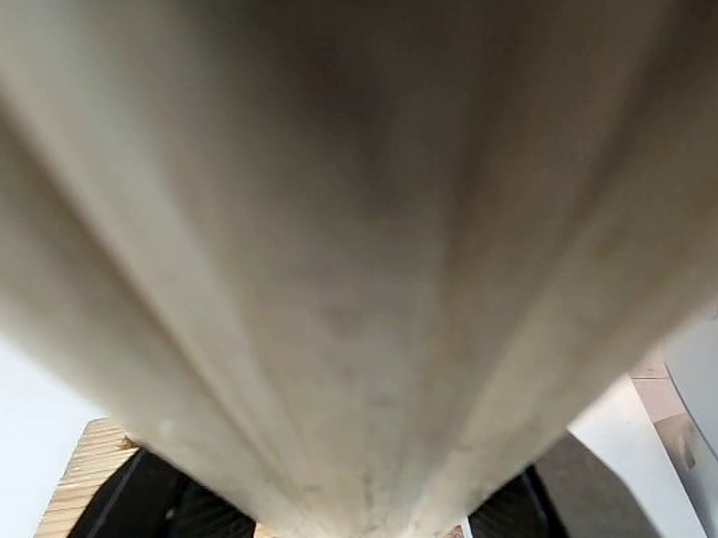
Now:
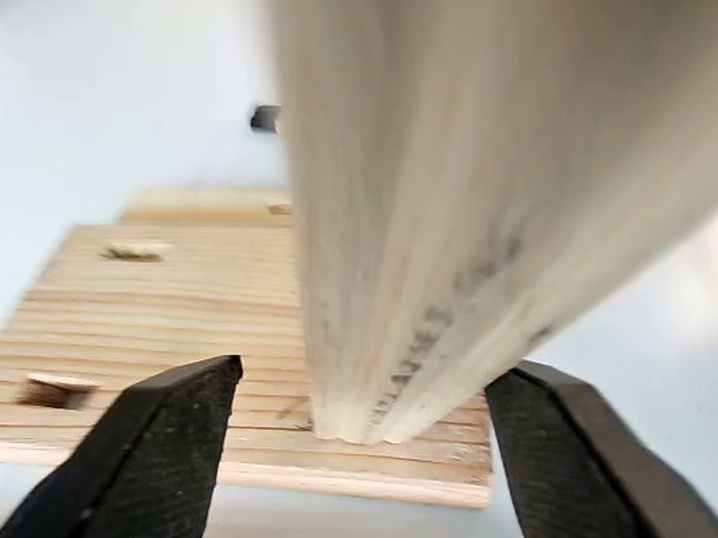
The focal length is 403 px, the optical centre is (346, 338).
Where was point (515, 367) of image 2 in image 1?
on the gripper
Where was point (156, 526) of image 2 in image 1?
on the gripper
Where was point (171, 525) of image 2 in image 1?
on the gripper
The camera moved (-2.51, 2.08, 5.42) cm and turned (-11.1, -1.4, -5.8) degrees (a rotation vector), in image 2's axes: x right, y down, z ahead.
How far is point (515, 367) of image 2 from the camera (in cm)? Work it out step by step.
In image 1: it moves with the camera, so can't triangulate
Depth by eye ≈ 7.8 cm
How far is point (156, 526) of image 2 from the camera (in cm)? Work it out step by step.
In image 1: it moves with the camera, so can't triangulate
Depth by eye ≈ 6.4 cm
